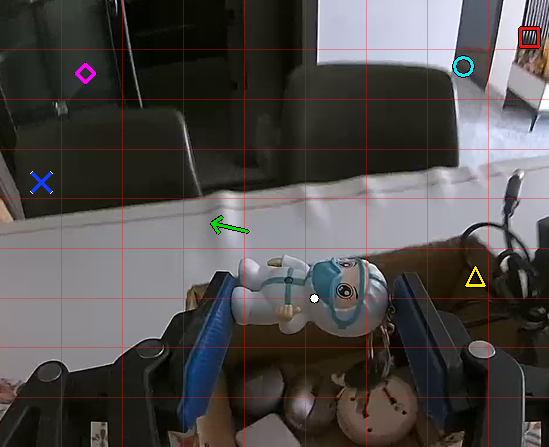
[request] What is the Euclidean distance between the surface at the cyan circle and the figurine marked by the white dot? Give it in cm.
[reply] approx. 365.7 cm
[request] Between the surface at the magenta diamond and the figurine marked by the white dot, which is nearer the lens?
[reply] the figurine marked by the white dot
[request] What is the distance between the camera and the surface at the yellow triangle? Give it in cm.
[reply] approx. 27.4 cm
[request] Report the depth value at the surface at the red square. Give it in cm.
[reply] approx. 191.4 cm
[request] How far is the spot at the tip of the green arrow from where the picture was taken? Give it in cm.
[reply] approx. 52.0 cm
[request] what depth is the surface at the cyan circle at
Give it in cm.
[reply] approx. 290.7 cm
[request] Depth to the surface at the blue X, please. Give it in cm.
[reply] approx. 56.8 cm
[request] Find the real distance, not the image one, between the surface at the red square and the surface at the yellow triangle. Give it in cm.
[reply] approx. 272.9 cm
